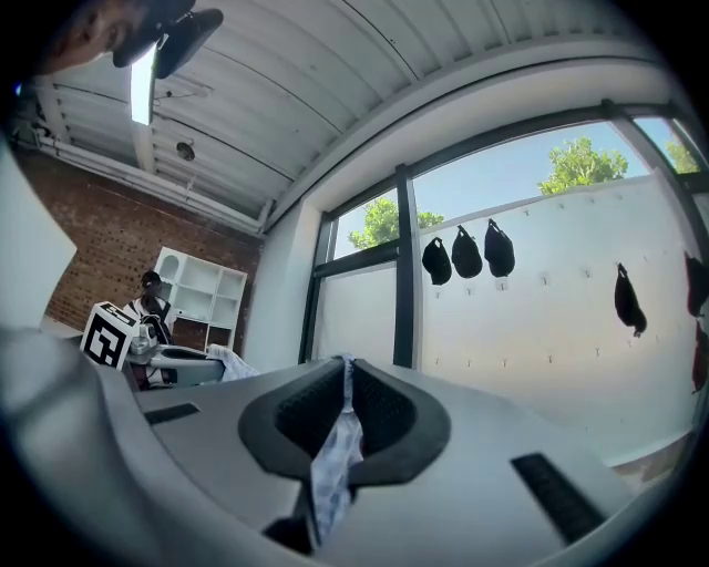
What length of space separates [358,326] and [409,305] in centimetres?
39.7

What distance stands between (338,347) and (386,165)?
1.399m

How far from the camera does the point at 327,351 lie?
3.886 ft

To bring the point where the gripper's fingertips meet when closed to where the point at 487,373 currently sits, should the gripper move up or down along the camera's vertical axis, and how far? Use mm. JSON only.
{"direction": "down", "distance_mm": 350}

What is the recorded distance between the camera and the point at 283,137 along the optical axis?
1177mm

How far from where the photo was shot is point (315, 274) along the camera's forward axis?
58.54 inches

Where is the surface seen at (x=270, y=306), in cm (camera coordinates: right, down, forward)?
(-71.7, 25.1, 139.2)

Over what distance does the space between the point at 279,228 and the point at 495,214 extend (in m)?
2.039

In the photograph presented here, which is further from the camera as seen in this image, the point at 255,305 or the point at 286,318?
the point at 255,305

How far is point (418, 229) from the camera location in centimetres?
95.7

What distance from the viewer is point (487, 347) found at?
56.7 cm

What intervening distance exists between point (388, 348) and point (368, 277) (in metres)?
0.476

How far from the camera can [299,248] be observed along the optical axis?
1.469 metres

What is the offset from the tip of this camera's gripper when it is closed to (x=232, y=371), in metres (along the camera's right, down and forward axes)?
(-0.147, 0.067, 0.065)

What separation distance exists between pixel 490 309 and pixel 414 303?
0.348m

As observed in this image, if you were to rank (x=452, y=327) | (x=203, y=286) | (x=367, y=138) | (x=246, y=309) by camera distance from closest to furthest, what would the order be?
(x=452, y=327) < (x=367, y=138) < (x=203, y=286) < (x=246, y=309)

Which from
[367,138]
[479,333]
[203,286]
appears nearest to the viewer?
[479,333]

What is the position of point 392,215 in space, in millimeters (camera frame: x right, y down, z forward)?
(295, -450, 1139)

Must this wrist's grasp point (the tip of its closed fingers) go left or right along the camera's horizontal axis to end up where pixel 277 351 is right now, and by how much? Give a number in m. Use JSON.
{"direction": "left", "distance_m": 0.573}

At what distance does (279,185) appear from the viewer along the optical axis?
174.0 centimetres

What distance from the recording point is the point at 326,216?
1713mm

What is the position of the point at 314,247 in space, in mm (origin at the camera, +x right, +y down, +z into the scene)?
(-363, -296, 1582)

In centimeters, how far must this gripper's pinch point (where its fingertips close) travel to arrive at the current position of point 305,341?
135.4

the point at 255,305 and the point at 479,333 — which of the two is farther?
the point at 255,305

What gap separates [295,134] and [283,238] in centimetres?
101.3

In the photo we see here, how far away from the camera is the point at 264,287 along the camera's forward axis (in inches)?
65.92

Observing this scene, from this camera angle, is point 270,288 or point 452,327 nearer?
point 452,327
